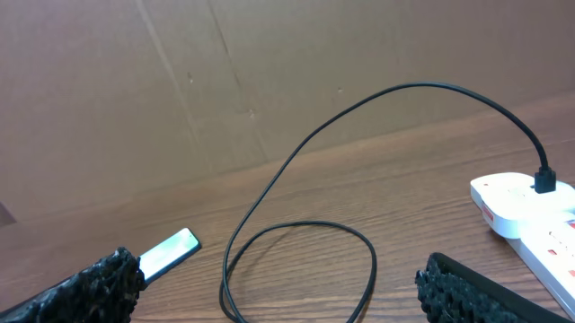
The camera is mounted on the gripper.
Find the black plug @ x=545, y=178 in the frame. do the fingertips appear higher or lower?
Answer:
In the frame, the fingertips appear lower than the black plug @ x=545, y=178.
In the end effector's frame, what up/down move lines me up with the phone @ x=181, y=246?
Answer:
Shift 24.2 centimetres down.
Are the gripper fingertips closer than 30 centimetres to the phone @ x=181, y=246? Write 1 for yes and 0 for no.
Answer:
0
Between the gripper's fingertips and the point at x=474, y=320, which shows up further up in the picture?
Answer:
The gripper's fingertips are further up in the picture.
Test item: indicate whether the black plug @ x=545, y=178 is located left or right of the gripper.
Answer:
Confirmed: right.
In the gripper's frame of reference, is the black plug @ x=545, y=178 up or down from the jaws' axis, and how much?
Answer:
Move 5.5 centimetres down.
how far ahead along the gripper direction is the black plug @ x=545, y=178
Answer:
Around 16.7 centimetres to go.
